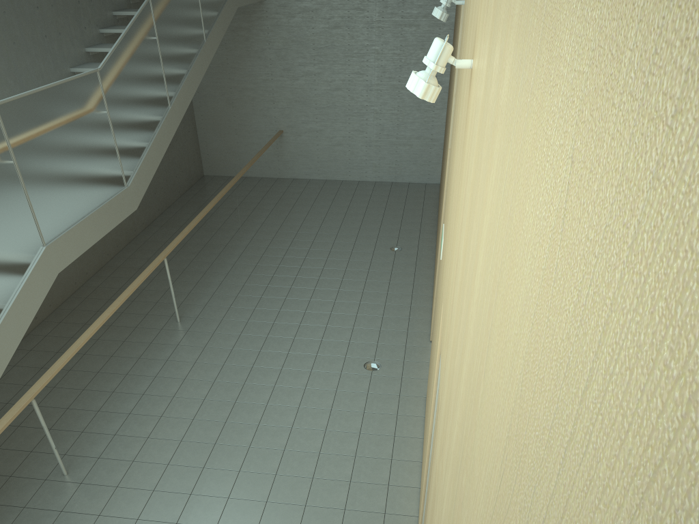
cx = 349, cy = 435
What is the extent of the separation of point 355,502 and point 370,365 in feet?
6.70

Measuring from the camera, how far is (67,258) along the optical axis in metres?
4.94

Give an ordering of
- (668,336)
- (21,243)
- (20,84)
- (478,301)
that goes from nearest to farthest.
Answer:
(668,336) < (478,301) < (21,243) < (20,84)

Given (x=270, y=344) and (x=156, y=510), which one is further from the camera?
(x=270, y=344)

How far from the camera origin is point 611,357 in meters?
0.28

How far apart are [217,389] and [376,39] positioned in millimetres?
7522

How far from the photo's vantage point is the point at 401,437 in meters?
5.35

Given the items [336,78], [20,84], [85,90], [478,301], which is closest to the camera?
[478,301]

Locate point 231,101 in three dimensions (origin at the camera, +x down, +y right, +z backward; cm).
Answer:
(-616, -217, -1069)

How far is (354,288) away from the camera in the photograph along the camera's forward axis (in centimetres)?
771

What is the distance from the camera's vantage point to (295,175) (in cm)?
1139

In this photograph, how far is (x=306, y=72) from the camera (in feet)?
33.6

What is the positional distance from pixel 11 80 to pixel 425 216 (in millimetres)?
6045

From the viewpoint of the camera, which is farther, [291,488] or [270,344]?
[270,344]

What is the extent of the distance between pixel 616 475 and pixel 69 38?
30.1 ft

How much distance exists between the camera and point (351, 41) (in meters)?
9.85

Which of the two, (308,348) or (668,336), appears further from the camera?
(308,348)

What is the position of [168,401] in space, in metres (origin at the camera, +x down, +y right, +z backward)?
(-0.34, -1.81, -5.80)

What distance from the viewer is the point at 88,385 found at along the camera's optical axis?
6019 millimetres

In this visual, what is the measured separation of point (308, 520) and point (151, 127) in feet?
15.3

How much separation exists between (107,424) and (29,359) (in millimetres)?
1689

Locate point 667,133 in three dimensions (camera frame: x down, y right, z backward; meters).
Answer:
(-0.12, 0.13, -0.23)

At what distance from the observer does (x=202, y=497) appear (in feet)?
15.7
